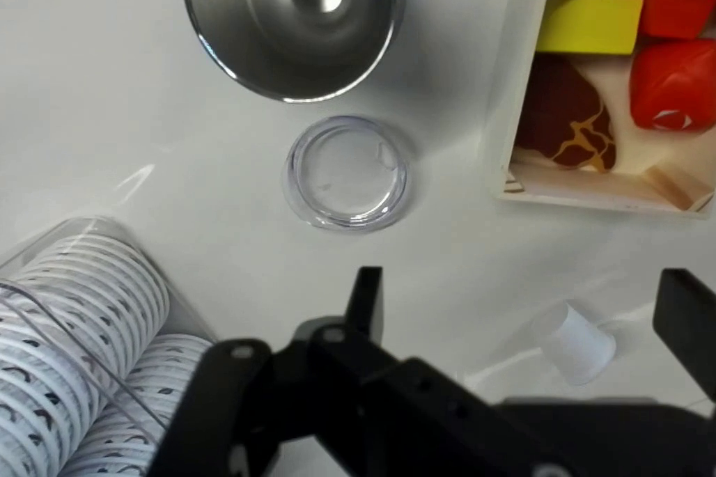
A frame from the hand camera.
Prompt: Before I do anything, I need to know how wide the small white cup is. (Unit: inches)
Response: 2.3

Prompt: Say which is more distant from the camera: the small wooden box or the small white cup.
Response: small white cup

